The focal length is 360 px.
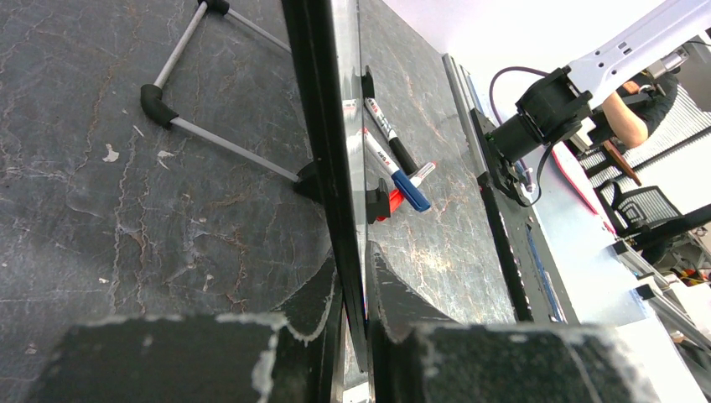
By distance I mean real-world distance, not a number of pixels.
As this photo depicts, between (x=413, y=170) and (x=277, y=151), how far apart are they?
15.3 centimetres

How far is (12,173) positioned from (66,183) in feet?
0.056

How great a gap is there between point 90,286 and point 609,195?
174.30 inches

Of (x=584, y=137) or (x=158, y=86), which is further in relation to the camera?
(x=584, y=137)

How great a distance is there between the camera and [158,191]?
0.592 ft

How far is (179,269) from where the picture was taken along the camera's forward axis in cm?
16.7

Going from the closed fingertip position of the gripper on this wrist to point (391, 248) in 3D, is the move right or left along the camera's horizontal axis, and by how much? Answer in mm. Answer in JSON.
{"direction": "right", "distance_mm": 25}

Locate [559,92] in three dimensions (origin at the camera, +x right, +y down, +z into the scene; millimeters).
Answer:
(271, -151, 494)

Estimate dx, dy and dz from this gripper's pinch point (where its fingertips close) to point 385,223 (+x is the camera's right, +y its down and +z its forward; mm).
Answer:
(21, -2, 144)

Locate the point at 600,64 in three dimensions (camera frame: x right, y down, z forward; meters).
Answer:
(0.311, -0.181, 0.468)

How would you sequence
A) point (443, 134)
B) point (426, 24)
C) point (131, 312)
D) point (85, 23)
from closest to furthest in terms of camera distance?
point (131, 312), point (85, 23), point (443, 134), point (426, 24)

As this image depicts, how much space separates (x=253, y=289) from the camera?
186 mm

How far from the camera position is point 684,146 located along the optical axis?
3.434 meters

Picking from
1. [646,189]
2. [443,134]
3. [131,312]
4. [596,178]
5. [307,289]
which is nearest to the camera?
[307,289]

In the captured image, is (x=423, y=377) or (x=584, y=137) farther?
(x=584, y=137)

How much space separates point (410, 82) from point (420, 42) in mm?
219

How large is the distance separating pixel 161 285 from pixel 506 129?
1.743ft

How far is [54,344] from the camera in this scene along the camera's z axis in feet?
0.410

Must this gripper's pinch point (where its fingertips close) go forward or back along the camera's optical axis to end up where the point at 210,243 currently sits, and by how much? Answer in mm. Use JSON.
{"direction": "forward", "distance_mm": 35}

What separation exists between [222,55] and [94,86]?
10.3cm

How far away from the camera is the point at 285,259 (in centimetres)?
20.9

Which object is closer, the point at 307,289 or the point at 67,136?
the point at 307,289

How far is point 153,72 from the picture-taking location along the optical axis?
0.218 m

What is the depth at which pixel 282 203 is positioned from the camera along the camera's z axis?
231mm

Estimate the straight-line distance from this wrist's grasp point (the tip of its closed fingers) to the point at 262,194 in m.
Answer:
0.098

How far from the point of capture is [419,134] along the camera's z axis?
439mm

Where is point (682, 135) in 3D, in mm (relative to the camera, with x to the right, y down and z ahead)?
(3064, -645, 3429)
